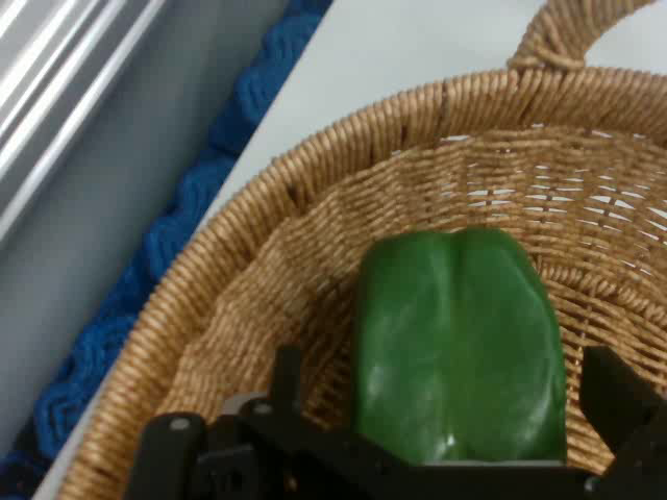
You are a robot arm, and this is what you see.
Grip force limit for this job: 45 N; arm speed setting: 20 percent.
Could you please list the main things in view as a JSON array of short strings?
["green pepper", "woven basket", "black gripper", "blue textured material", "grey metallic object", "white surface"]

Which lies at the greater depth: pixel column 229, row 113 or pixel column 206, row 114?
Pixel column 206, row 114

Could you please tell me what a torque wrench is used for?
It is used to tighten a bolt or nut to a specific torque.

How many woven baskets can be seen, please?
One basket

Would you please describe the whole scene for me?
A shiny green pepper sits in a brown woven basket on a white surface, with the black gripper fingers at the lower edge of the view. To the left there is a blue textured material and a grey metallic object with bright ridges.

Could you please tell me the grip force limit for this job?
45 N

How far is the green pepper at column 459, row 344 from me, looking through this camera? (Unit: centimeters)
17.6 centimeters

